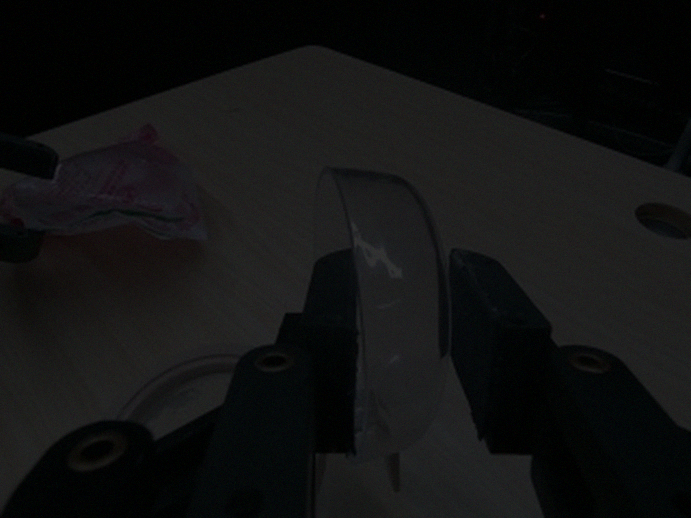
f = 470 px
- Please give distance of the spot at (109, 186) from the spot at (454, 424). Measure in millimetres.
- 279 millimetres
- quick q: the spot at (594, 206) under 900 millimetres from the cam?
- yep
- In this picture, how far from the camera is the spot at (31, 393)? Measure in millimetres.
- 283 millimetres
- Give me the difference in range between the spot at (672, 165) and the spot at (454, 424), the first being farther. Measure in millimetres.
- 1172 millimetres
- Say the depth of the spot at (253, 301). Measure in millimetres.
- 331 millimetres
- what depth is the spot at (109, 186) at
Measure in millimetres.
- 335 millimetres
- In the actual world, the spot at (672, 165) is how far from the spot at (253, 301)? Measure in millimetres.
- 1583 millimetres
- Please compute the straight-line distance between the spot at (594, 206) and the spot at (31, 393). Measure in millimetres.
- 440 millimetres
